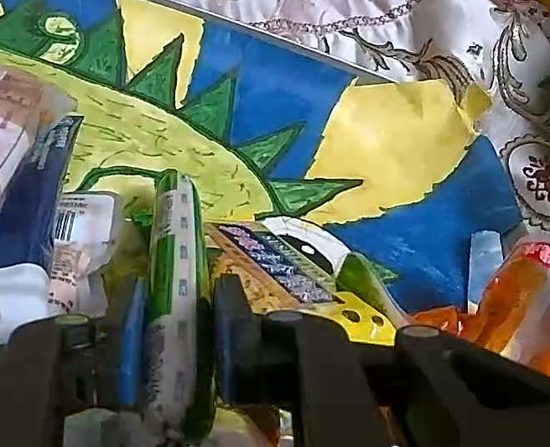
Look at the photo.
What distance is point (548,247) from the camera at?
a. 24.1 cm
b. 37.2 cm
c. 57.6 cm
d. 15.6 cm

a. 24.1 cm

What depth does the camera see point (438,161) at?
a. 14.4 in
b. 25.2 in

a. 14.4 in

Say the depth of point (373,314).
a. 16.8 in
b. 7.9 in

b. 7.9 in

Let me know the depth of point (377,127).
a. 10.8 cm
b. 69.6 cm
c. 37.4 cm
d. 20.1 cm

c. 37.4 cm

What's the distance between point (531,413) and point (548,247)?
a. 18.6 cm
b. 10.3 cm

a. 18.6 cm

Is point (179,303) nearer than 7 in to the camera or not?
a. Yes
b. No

a. Yes

